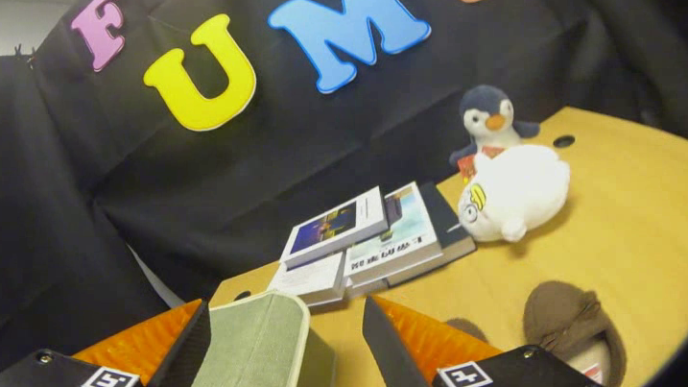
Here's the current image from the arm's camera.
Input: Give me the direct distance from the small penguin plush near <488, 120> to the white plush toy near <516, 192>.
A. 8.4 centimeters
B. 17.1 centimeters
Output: B.
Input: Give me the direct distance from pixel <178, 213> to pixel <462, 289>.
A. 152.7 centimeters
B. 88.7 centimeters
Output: B.
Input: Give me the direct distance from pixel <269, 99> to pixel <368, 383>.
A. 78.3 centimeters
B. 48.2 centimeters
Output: A.
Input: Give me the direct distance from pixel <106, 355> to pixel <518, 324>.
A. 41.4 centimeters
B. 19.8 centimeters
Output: A.
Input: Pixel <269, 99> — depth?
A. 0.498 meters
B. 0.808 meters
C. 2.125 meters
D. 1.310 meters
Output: B.
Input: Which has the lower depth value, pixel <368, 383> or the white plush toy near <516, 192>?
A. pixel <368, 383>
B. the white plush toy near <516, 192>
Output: A.
